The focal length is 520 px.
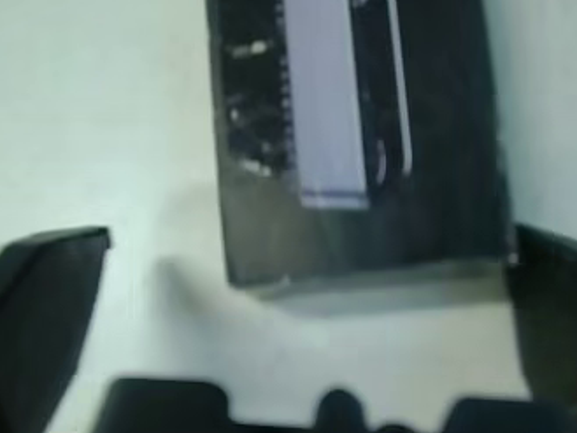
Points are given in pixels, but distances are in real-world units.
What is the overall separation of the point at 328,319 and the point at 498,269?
4.0 cm

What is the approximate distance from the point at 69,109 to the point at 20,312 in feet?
0.254

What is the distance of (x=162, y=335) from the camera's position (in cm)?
12.8

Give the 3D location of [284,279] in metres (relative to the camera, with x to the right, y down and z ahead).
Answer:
(-0.001, 0.013, 0.107)

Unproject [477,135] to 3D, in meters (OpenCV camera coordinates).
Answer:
(0.037, -0.016, 0.104)

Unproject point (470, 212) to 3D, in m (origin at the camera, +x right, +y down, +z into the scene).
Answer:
(0.036, -0.001, 0.101)

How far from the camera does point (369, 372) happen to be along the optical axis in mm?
116

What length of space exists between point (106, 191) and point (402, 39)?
82 mm

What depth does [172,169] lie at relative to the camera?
5.44 inches

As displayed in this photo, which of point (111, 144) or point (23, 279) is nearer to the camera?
point (23, 279)

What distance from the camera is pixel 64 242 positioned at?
0.102 meters

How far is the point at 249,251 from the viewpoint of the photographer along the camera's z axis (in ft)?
0.360

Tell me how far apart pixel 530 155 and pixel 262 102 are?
0.062 metres

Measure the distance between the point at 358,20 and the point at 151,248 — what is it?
72 mm

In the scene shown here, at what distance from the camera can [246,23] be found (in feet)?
0.394

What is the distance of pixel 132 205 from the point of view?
0.137 m

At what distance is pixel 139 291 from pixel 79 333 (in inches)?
1.05

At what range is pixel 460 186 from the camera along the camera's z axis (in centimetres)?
10.3

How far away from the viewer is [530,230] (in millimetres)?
104
